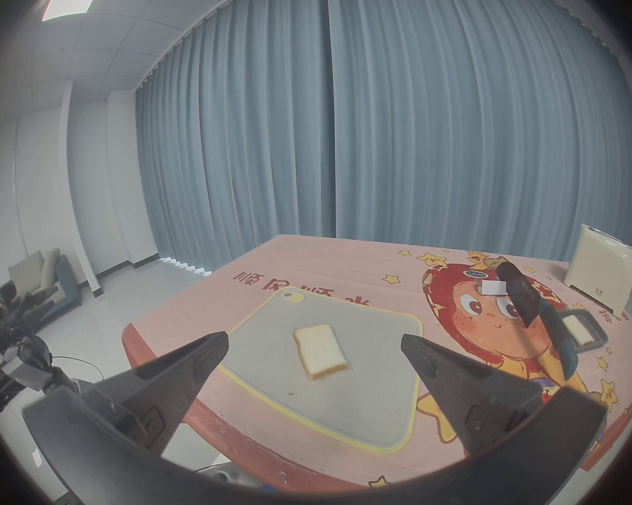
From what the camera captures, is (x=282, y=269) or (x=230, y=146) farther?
(x=230, y=146)

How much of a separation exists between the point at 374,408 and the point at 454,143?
1110 millimetres

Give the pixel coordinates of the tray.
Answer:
(600,339)

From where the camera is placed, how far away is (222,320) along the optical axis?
0.903ft

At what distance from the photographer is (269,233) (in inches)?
56.07

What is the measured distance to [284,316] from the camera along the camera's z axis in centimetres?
28.2

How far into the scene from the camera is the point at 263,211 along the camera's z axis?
136.1 centimetres

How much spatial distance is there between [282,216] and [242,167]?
1.685 ft

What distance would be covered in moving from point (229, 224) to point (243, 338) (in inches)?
59.15

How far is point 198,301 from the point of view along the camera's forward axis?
323 mm

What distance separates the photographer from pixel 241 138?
3.913 ft

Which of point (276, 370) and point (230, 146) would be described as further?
point (230, 146)

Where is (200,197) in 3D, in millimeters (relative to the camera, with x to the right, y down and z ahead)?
(-1124, -529, 1559)

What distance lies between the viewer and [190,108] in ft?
4.025

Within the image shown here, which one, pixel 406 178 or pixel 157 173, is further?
pixel 157 173

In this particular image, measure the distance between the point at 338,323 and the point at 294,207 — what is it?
1021mm

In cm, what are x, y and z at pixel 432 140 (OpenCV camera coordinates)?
(60.0, -57.5, 74.6)

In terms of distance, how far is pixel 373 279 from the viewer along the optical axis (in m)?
0.372
